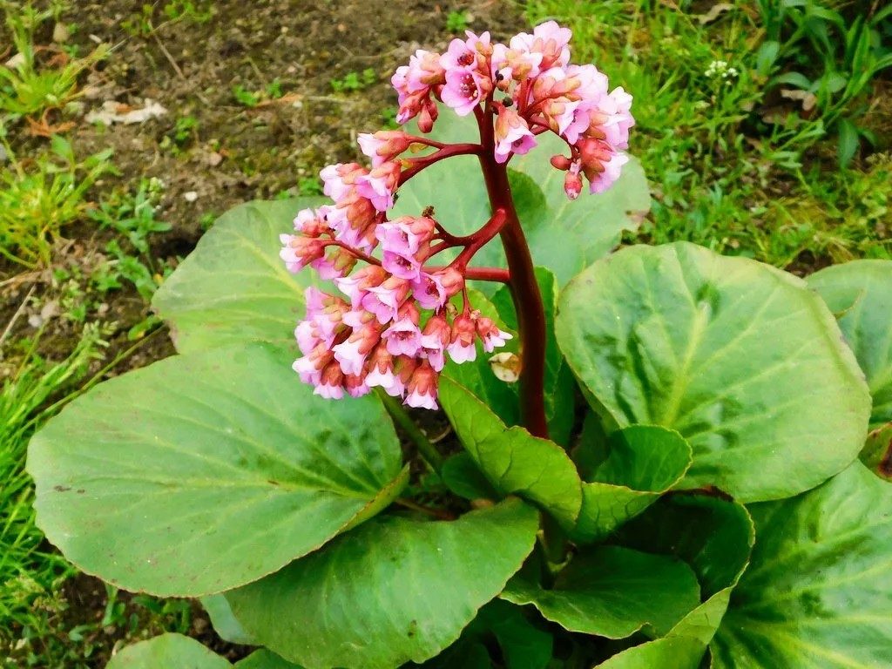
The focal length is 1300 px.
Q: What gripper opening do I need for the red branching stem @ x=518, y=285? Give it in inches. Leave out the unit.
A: 0.4
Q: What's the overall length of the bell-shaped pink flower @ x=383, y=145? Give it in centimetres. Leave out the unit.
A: 2.0
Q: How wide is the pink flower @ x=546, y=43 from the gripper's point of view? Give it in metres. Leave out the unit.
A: 0.024
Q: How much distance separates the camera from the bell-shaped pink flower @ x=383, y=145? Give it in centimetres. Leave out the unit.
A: 51.4
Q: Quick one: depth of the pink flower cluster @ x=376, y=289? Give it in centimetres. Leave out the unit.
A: 51.1
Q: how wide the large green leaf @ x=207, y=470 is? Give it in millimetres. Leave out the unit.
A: 115
